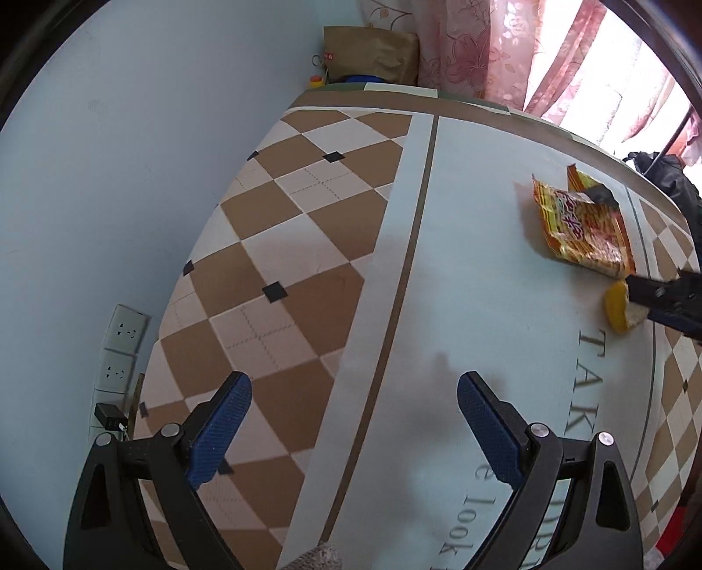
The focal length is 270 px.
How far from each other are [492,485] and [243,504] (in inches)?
5.49

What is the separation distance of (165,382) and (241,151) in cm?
61.1

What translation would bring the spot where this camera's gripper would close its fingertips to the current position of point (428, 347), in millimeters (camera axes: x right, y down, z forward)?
(39, -9, 2)

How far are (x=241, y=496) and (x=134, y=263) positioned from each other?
0.47 metres

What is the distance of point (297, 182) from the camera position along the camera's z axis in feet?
0.60

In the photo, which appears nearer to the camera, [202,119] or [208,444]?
[208,444]

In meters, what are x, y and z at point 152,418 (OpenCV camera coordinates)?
(-0.141, 0.085, 0.136)

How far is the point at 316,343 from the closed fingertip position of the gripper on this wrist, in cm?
2.4

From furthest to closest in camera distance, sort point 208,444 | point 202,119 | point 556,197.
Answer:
1. point 202,119
2. point 556,197
3. point 208,444

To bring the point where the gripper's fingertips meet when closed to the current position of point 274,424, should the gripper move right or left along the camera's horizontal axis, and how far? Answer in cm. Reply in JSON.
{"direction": "left", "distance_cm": 4.2}

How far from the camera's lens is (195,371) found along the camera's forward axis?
144mm

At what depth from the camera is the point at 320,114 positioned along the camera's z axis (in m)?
0.21

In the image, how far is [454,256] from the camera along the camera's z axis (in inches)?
5.80

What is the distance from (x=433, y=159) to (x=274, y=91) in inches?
26.56

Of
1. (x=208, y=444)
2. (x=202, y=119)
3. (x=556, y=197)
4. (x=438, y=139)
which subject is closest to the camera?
(x=208, y=444)

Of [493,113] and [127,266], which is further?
[127,266]

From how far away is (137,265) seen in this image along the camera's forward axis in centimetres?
39.1

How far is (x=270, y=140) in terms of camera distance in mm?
208

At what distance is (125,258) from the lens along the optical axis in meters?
0.36

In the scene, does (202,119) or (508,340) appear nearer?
(508,340)

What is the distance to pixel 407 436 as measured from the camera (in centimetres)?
11.9

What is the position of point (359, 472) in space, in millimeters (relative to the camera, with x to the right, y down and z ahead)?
(3, 88, 115)

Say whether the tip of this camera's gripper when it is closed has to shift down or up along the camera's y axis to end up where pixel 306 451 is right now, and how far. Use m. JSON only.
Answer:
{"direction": "down", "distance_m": 0.045}

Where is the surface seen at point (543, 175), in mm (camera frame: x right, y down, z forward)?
(153, -98, 161)

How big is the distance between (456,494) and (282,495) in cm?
9.3

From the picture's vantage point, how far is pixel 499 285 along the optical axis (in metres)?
0.14

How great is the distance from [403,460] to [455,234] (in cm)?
13.0
